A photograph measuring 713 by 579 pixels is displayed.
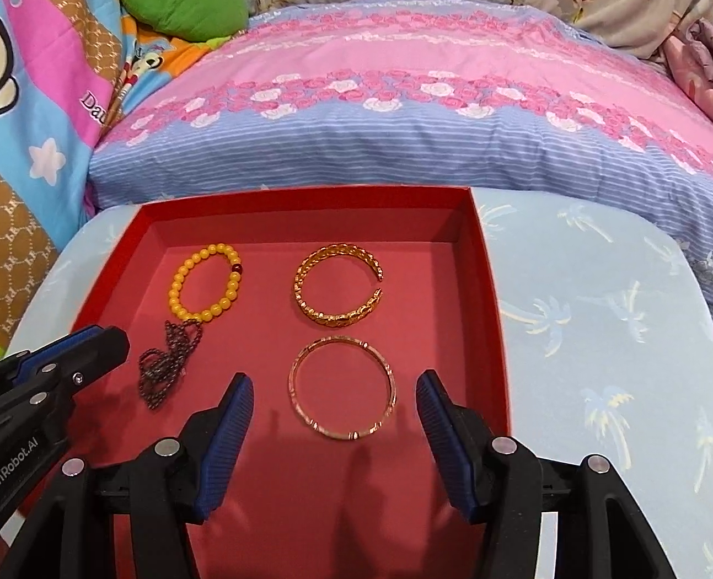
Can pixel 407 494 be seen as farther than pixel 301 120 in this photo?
No

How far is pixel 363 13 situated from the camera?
62.2 cm

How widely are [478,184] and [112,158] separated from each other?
0.418m

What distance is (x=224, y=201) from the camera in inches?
8.42

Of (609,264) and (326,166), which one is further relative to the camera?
(326,166)

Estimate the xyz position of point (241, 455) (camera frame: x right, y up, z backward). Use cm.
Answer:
(-5.9, -8.7, -15.6)

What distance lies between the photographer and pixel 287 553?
0.124 metres

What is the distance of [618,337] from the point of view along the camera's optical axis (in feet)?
0.565

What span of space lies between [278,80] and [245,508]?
0.444 m

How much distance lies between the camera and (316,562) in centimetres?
12.1

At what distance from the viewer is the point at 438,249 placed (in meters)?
0.226

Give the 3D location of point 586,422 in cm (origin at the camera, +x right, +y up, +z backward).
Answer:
(12.8, -7.2, -14.7)

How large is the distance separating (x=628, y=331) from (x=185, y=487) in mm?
248

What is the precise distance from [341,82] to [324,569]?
0.431 metres

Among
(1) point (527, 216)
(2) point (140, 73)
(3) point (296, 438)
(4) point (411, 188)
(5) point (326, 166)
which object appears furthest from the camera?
(2) point (140, 73)

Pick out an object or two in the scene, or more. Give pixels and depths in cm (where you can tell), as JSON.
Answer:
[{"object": "tray", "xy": [489, 310], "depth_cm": 14.8}, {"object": "pale blue palm-print table", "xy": [609, 343], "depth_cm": 17.1}, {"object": "dark chain", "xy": [165, 359]}, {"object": "pink-and-blue striped quilt", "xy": [416, 107], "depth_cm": 28.9}, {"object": "bangle", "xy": [342, 387]}]

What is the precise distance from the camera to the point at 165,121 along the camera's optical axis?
344 mm

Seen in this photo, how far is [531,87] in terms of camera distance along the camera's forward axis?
327 millimetres
